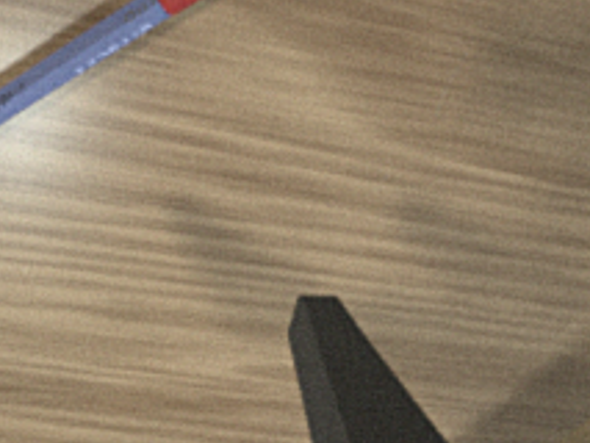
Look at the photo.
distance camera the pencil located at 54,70 17 cm.
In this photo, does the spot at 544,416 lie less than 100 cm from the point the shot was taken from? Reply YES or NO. YES.
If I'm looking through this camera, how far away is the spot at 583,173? 27 cm.
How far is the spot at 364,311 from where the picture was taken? 31 cm.
